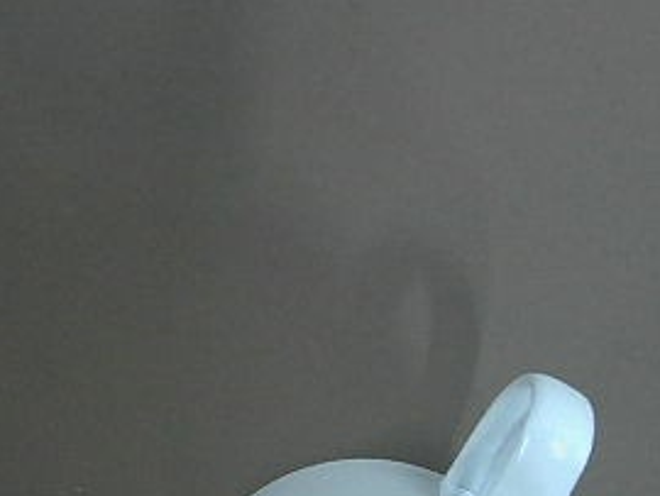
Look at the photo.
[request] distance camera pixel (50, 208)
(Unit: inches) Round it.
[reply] About 12in from the camera.
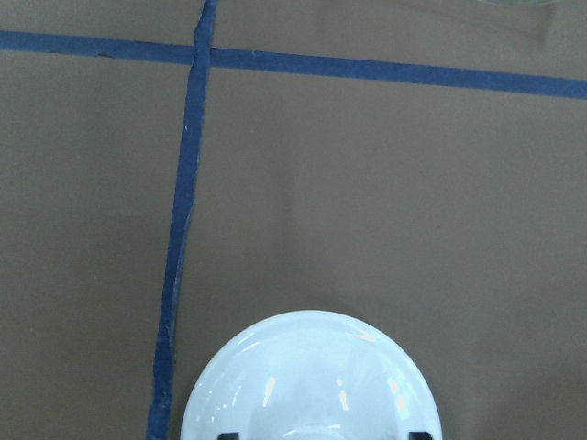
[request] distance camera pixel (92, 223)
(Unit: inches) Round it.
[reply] About 8in from the camera.
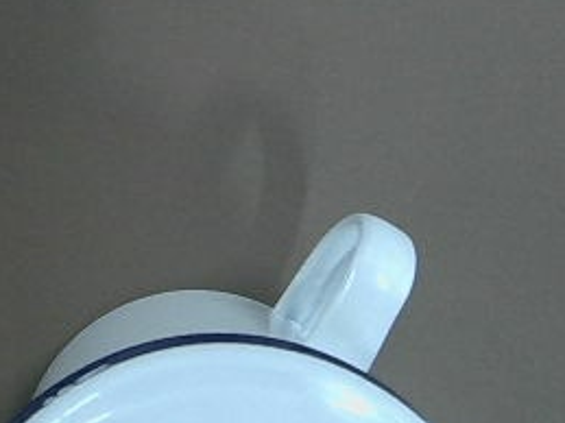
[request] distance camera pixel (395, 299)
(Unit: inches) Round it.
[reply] About 9in from the camera.
